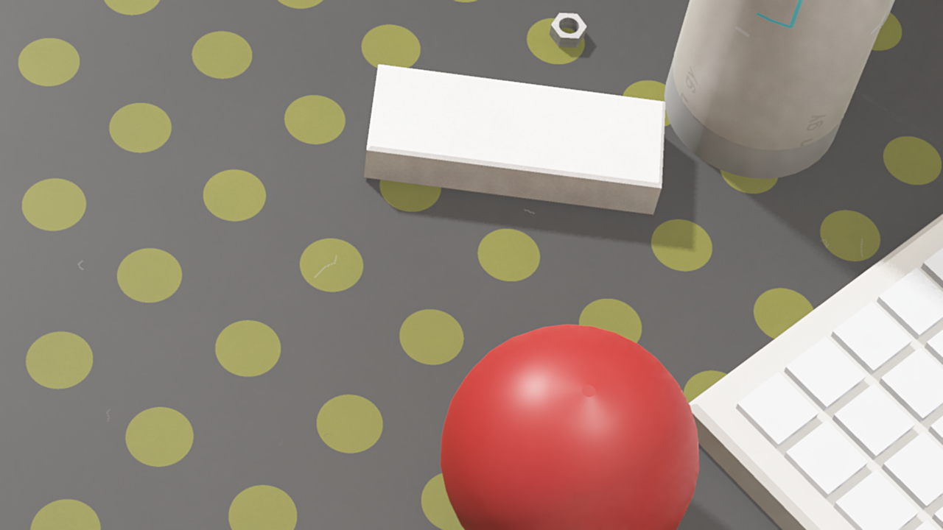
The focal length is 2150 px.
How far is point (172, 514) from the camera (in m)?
0.572
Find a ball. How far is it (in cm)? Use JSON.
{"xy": [569, 436], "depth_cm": 52.3}
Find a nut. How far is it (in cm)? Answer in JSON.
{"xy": [570, 23], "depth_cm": 67.3}
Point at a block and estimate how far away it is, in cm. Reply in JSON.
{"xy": [516, 140], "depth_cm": 62.9}
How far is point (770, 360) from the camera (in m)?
0.600
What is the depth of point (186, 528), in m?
0.570
